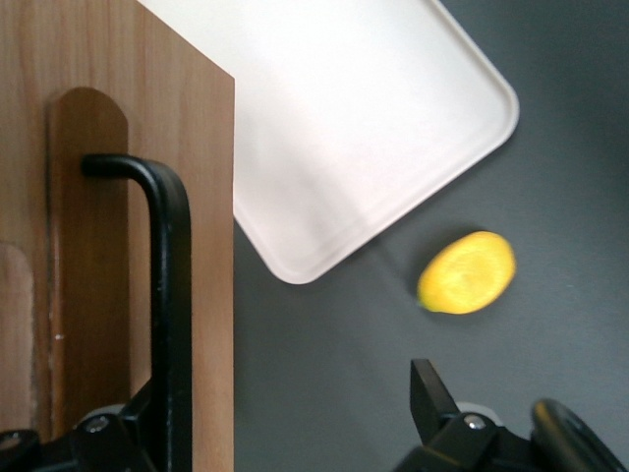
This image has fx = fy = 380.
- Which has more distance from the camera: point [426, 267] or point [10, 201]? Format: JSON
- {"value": "point [426, 267]"}
